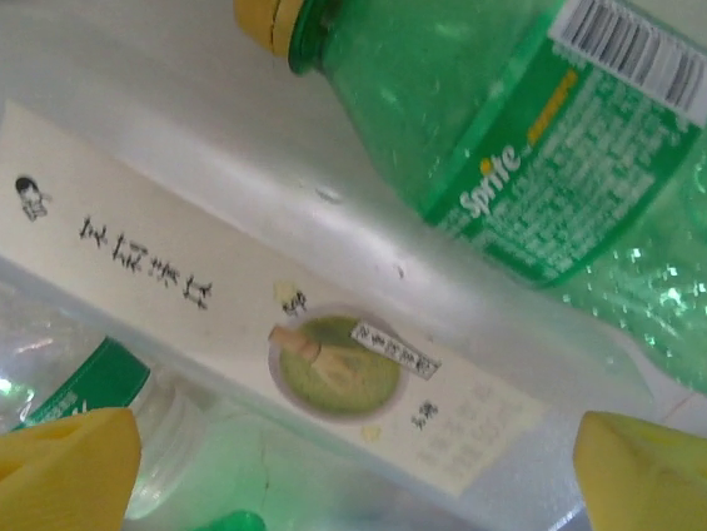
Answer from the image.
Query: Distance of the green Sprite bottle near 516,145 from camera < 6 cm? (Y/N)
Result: N
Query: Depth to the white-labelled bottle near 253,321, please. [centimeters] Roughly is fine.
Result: Somewhere near 10 cm.
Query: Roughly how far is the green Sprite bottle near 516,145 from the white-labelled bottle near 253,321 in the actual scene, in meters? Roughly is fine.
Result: roughly 0.06 m
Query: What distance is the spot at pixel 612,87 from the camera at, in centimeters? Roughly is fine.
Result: The camera is 8 cm from the spot at pixel 612,87.
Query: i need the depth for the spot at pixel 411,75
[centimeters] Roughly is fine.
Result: 10 cm from the camera.
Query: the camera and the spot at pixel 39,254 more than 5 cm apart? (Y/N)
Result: Y
